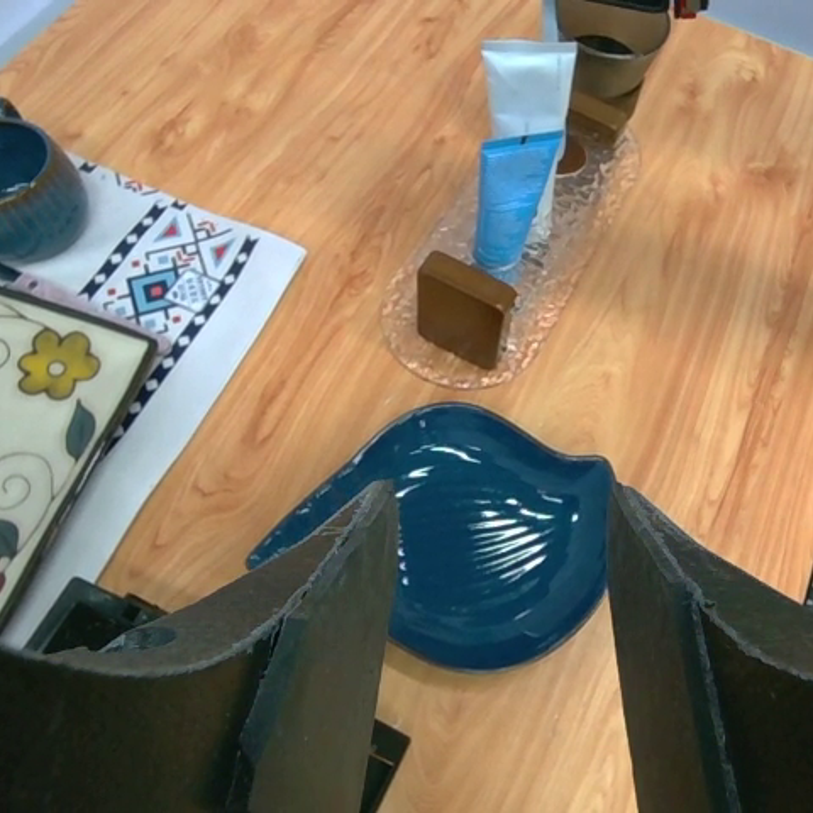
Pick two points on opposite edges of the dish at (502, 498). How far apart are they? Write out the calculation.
Physical size ≈ 14.4 cm
Edges: (393, 637), (508, 421)
Size in the image = √((508 − 393)² + (637 − 421)²) = 245 px
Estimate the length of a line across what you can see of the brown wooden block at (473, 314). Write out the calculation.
Physical size ≈ 6.1 cm
Edges: (418, 287), (506, 331)
Size in the image = √((506 − 418)² + (331 − 287)²) = 98 px
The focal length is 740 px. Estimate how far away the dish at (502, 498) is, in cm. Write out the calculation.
Distance from the camera = focal length × physical size / size in the image = 740 × 14.4 / 245 = 43.5 cm
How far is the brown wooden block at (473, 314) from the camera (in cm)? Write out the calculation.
Distance from the camera = focal length × physical size / size in the image = 740 × 6.1 / 98 = 46.1 cm
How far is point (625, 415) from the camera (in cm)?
50.2
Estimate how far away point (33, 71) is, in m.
0.57
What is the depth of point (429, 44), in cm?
62.9
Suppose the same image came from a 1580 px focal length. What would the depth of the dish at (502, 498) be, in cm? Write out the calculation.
Distance from the camera = focal length × physical size / size in the image = 1580 × 14.4 / 245 = 92.9 cm
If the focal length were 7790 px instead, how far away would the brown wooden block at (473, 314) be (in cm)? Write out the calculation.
Distance from the camera = focal length × physical size / size in the image = 7790 × 6.1 / 98 = 484.9 cm
